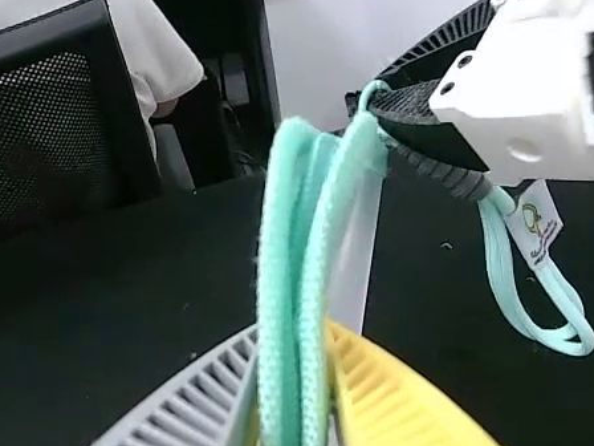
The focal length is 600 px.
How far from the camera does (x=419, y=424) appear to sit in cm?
9.3

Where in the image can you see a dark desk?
[208,12]

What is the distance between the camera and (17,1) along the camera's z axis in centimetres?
51.6

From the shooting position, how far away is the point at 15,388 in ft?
1.200

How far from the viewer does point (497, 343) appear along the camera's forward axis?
35.1cm

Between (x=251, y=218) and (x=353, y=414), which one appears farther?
(x=251, y=218)

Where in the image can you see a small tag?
[534, 223]

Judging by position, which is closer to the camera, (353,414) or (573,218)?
(353,414)

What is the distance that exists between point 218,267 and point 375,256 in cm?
11.3

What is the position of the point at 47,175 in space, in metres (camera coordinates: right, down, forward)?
(-0.244, -0.046, 0.601)

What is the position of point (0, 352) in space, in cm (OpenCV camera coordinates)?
(-18.8, 8.2, 39.1)

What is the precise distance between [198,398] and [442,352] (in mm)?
275

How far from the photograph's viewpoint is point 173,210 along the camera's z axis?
496mm

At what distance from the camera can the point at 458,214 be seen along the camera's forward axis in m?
0.450

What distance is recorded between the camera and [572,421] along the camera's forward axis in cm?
30.7

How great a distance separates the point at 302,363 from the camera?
11.1 centimetres

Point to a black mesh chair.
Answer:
[16,120]

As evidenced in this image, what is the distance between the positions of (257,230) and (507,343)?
20.1 cm

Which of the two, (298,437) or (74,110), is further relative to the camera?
(74,110)

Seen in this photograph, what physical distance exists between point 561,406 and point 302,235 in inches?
9.98
